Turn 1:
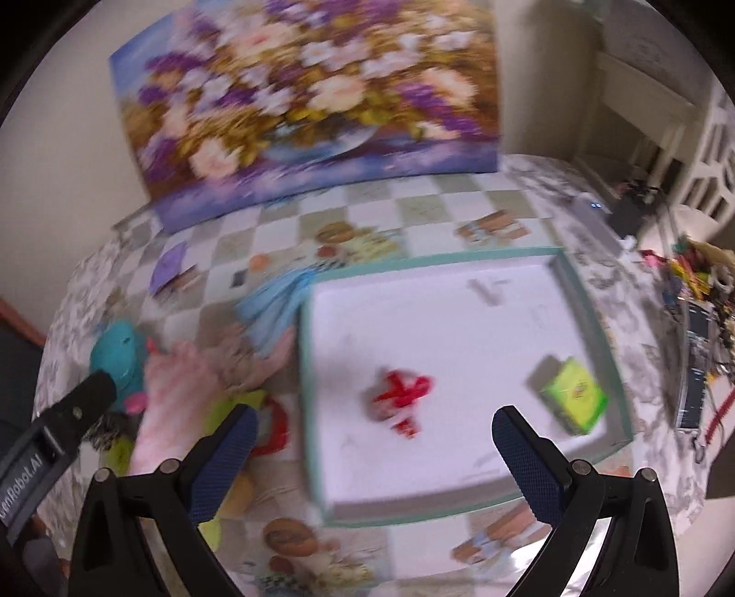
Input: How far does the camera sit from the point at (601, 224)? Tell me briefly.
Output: About 11.5 inches.
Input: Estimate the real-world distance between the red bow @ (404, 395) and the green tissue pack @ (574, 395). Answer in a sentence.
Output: My estimate is 6.1 inches.
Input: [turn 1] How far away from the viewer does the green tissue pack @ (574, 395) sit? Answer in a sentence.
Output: That's 7.8 inches.
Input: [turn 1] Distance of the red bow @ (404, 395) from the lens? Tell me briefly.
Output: Depth: 8.7 inches.
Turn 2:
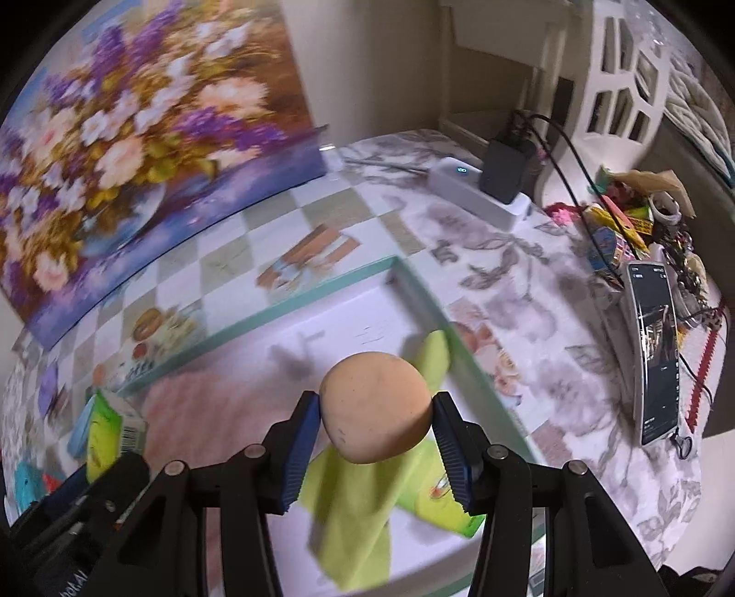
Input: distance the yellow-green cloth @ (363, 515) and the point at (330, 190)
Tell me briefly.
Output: Close to 12.6 inches.
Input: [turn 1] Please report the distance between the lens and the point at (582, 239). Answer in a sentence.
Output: I'd estimate 12.2 inches.
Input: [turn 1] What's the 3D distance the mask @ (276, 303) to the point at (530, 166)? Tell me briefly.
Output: approx 19.1 inches
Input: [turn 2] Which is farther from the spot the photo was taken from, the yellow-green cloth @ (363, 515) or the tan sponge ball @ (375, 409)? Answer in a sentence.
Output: The yellow-green cloth, it's more distant.
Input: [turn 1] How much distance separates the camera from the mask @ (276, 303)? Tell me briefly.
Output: 9.2 inches.
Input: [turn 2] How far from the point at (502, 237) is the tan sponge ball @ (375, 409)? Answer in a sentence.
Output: It comes to 9.3 inches.
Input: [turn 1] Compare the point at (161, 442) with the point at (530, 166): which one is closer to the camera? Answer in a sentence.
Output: The point at (161, 442) is in front.
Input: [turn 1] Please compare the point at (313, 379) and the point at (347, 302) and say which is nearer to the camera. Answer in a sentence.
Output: The nearer one is the point at (313, 379).
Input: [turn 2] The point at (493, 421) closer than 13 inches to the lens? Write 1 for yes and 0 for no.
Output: 1
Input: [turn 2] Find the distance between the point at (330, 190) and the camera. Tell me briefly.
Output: Roughly 12.1 inches from the viewpoint.
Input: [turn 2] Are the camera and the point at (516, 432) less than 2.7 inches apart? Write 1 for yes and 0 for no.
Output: 0
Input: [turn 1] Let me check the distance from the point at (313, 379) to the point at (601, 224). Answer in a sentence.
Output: They're about 17.1 inches apart.
